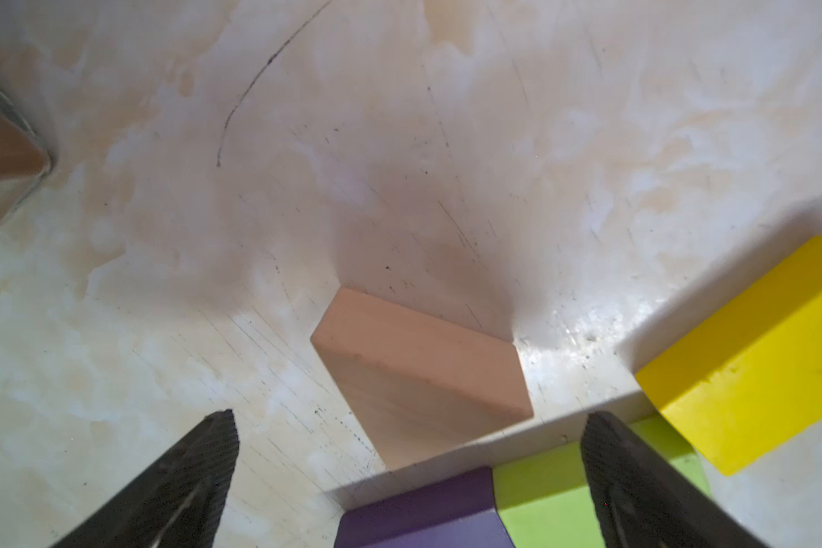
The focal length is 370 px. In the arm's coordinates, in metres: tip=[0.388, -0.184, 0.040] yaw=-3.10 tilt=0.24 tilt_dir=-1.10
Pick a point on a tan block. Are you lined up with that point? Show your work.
Tan block: at (421, 372)
Where the gripper would land: (403, 434)
Error right in the picture ≈ 0.005 m
Error up in the picture ≈ 0.016 m
Picture right, in the arm's axes = (cos(yaw), sin(yaw)) = (cos(-3.10), sin(-3.10)) = (-0.999, -0.042)
Picture up, in the arm's axes = (-sin(yaw), cos(yaw)) = (0.042, -0.999)
Move = error right · picture right + error up · picture up = 0.005 · (-0.999, -0.042) + 0.016 · (0.042, -0.999) = (-0.004, -0.016) m
Goal = tip + move = (0.388, -0.184) + (-0.004, -0.016) = (0.384, -0.200) m
Length of the move = √((-0.004)² + (-0.016)²) = 0.016 m
Lined up (within 0.02 m)? 0.016 < 0.02, so yes
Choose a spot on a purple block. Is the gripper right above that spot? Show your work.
Purple block: at (421, 528)
Where the gripper would land: (403, 434)
Error right in the picture ≈ 0.005 m
Error up in the picture ≈ -0.049 m
Picture right, in the arm's axes = (cos(yaw), sin(yaw)) = (cos(-3.10), sin(-3.10)) = (-0.999, -0.042)
Picture up, in the arm's axes = (-sin(yaw), cos(yaw)) = (0.042, -0.999)
Move = error right · picture right + error up · picture up = 0.005 · (-0.999, -0.042) + (-0.049) · (0.042, -0.999) = (-0.007, 0.049) m
Goal = tip + move = (0.388, -0.184) + (-0.007, 0.049) = (0.381, -0.135) m
Length of the move = √((-0.007)² + 0.049²) = 0.049 m
Lined up (within 0.02 m)? 0.049 ≥ 0.02, so no
